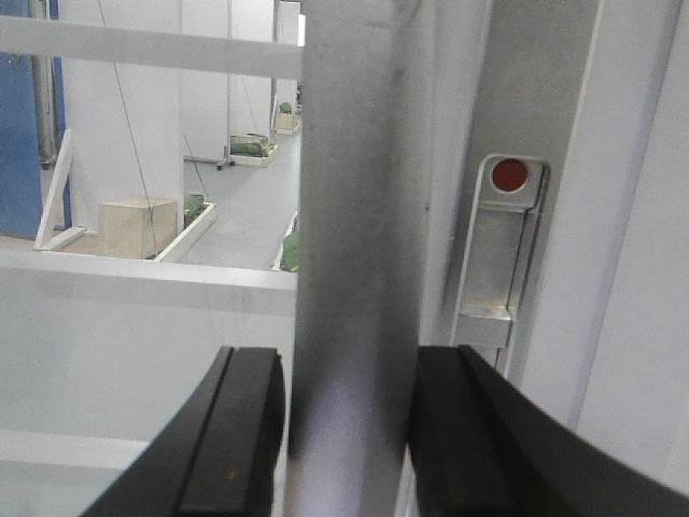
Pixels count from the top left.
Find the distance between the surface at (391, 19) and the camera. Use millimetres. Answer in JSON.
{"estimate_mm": 85}

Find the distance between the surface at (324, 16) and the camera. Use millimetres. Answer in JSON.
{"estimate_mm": 86}

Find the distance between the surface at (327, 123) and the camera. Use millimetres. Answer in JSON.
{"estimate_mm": 89}

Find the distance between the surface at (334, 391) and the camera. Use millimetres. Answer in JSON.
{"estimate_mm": 98}

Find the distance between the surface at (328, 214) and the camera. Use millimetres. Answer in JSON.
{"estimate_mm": 92}

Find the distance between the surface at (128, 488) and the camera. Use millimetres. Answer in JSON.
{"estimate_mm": 73}

